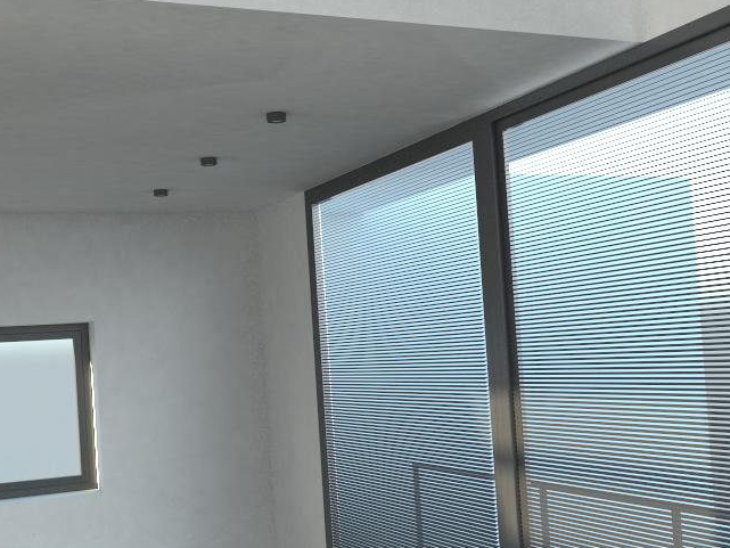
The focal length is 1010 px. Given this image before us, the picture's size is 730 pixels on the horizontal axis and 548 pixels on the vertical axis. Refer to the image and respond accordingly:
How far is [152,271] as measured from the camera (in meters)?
6.65

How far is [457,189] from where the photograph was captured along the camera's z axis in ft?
15.3

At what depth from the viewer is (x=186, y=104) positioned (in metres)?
3.91

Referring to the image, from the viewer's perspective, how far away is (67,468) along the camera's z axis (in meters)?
6.49

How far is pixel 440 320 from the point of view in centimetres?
481

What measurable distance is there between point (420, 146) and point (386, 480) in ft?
5.74

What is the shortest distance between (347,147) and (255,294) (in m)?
2.24

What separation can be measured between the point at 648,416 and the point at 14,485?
14.3ft

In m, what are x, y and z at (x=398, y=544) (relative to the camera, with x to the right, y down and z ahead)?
(0.17, 1.41, 5.22)

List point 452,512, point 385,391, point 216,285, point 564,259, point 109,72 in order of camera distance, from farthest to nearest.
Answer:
point 216,285 > point 385,391 > point 452,512 > point 564,259 > point 109,72

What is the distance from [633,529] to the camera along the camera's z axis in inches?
142

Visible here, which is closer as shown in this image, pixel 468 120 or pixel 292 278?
pixel 468 120

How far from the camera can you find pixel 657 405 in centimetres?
349

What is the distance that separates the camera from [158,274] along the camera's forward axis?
21.9ft

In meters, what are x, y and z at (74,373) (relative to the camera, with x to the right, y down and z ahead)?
(-1.92, 0.65, 6.57)

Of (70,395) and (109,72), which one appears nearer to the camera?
(109,72)

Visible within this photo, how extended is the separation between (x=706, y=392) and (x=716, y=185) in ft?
2.20

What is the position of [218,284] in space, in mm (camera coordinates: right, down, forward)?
(-1001, 70, 6849)

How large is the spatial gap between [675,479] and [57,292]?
4.23m

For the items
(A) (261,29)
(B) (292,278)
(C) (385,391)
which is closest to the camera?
(A) (261,29)

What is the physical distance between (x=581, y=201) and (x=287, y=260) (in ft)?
9.69

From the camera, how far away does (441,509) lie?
15.8 ft

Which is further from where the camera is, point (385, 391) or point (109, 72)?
point (385, 391)
